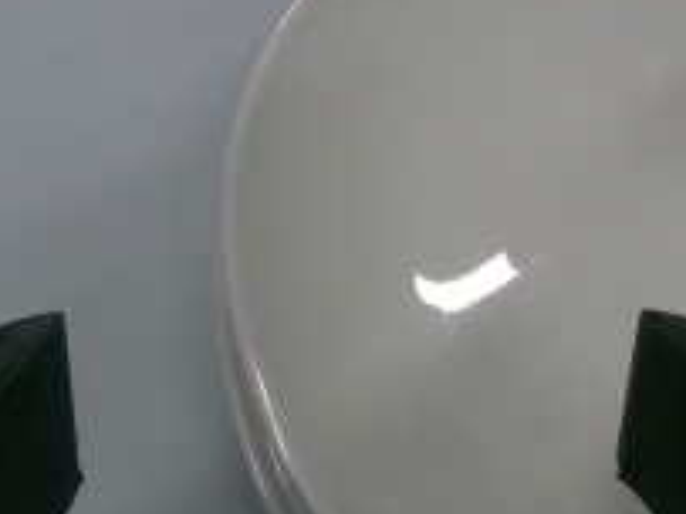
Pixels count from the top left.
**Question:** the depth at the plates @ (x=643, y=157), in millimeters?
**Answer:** 174 mm.

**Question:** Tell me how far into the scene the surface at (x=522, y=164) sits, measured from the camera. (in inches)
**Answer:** 6.6 in.

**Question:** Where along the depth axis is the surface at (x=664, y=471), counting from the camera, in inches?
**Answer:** 3.8 in.

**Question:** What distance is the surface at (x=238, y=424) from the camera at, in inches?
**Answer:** 5.3 in.

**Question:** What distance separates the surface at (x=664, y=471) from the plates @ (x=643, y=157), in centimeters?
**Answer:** 9.7 cm.

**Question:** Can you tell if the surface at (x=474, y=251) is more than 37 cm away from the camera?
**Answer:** No.

